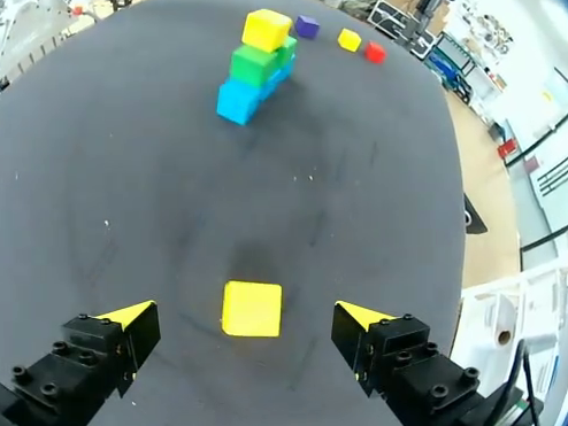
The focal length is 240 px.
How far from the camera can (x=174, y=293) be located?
14.0cm

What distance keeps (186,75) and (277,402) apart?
1.027 feet

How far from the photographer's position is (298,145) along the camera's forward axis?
0.221 meters

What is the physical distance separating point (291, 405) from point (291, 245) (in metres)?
0.123

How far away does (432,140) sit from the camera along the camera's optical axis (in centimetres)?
32.3

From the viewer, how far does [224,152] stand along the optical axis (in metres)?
0.193

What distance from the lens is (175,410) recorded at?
108 millimetres

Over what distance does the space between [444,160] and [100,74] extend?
0.482 m

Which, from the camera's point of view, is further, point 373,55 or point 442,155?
point 373,55

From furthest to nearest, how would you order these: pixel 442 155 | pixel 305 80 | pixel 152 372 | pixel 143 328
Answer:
pixel 442 155
pixel 305 80
pixel 152 372
pixel 143 328

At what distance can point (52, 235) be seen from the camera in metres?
0.119

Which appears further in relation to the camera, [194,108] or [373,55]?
[373,55]

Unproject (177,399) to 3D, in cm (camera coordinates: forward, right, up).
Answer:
(11.2, -6.5, -12.2)

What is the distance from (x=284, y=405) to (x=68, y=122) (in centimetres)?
31.2

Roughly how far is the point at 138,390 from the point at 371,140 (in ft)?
1.051

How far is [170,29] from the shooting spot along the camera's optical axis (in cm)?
25.0

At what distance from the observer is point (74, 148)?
14.9 cm

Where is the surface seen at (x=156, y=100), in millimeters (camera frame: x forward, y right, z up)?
(194, -119, 111)

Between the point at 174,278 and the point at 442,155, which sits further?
the point at 442,155

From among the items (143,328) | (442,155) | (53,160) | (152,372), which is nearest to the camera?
(143,328)

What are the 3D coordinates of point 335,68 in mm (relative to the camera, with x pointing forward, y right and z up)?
(309, 81, 214)

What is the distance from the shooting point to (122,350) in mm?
59

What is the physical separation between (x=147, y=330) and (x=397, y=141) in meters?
0.317
